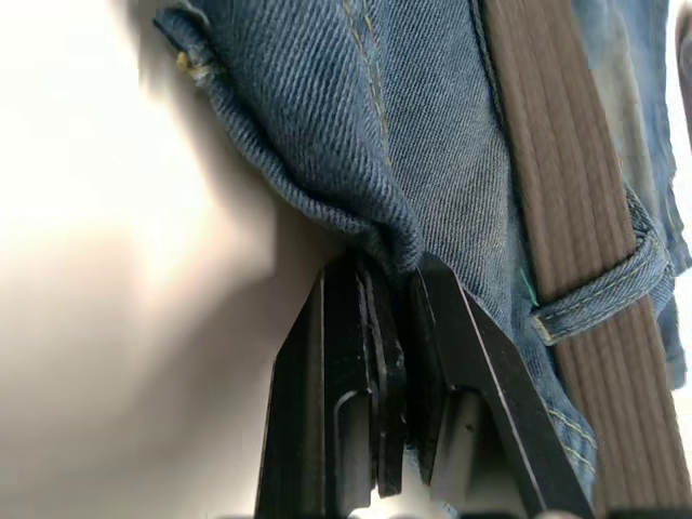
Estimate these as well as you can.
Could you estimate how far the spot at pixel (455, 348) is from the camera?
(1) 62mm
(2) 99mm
(1)
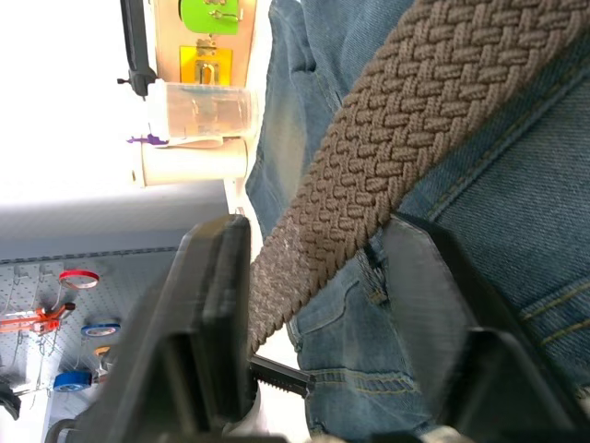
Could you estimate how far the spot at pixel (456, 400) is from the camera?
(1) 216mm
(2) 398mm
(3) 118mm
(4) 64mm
(4)
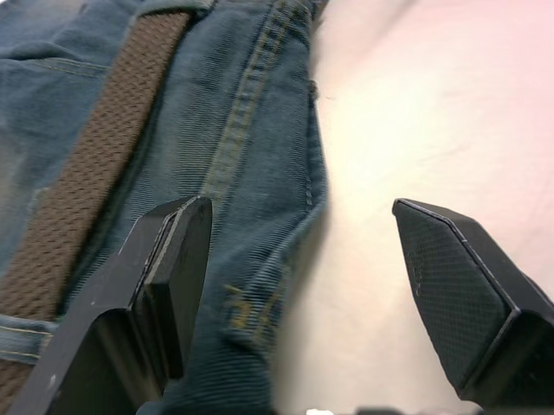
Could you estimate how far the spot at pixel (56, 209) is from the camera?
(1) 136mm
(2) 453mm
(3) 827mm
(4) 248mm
(1)
